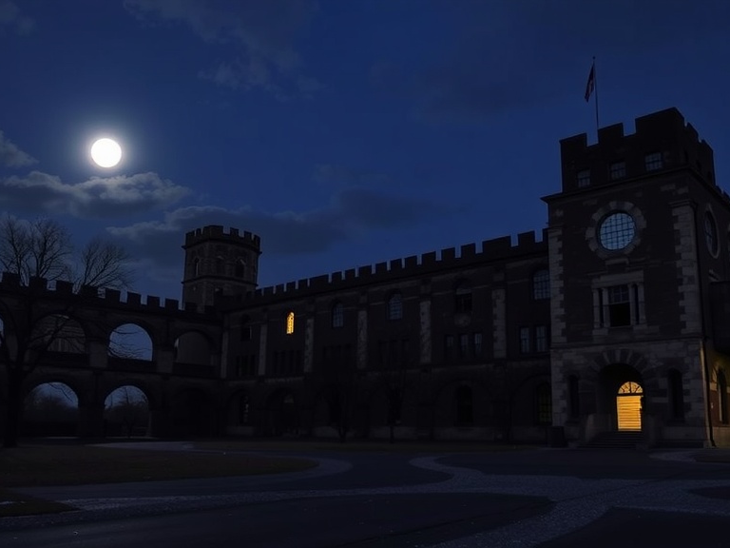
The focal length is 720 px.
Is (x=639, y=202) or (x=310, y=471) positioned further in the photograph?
(x=639, y=202)

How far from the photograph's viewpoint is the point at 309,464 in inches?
945

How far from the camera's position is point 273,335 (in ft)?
208

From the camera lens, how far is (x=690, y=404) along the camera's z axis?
3346 cm

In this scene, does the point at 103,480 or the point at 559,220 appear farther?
the point at 559,220

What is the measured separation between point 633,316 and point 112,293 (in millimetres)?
41738

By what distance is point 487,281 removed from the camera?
49.8 metres

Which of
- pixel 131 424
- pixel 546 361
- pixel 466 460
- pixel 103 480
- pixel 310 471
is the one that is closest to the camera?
pixel 103 480

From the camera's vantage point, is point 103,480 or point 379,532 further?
point 103,480

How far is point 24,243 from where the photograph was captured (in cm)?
3592

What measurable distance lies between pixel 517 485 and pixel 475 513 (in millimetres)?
4878

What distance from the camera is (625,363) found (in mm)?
36456

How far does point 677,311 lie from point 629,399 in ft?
20.3

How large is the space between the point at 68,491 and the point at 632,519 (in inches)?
449

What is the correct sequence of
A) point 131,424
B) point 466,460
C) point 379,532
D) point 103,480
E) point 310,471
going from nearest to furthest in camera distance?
point 379,532
point 103,480
point 310,471
point 466,460
point 131,424

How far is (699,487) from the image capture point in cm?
1562

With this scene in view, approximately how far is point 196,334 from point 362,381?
22.4m

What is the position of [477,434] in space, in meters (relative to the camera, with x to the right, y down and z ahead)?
(7.50, 10.67, 47.78)

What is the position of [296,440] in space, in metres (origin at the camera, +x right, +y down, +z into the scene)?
(-5.06, 12.21, 53.16)

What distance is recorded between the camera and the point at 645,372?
35.1 meters

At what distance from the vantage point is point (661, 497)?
1399cm

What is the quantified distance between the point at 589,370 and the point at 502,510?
26.3m

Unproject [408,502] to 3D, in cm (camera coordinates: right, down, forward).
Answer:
(82, 431, 1355)
